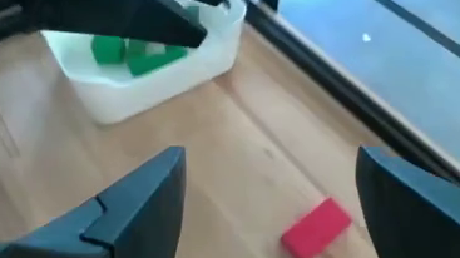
Work out how long the red block at (311, 234) is. Measure in cm. Digits only. 6.1
Need the closer of the green bar block at (108, 46) and the red block at (311, 234) to the camera. red block
What's the minimum gripper opening that fits around the red block at (311, 234)? Measure in cm. Digits only. 3.0
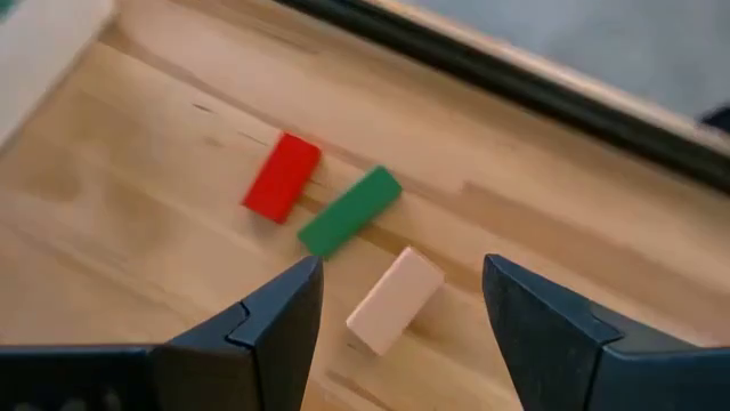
Work out how long the plain wood block at (381, 317) is. Measure in cm. Digits only. 6.2
Need the closer of the red block at (292, 160) and the plain wood block at (381, 317) to the camera. plain wood block
What's the minimum gripper opening that fits around the green block at (335, 224)? Measure in cm. Digits only. 2.5
